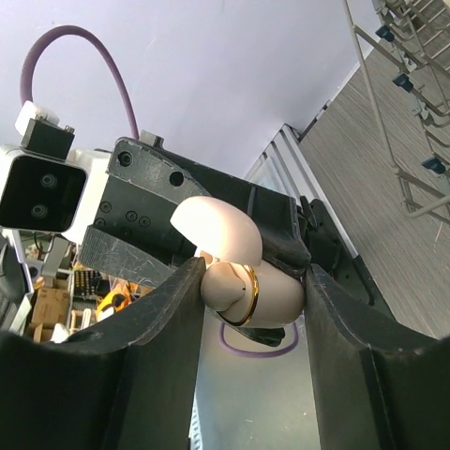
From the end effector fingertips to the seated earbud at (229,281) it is 2.7 cm.
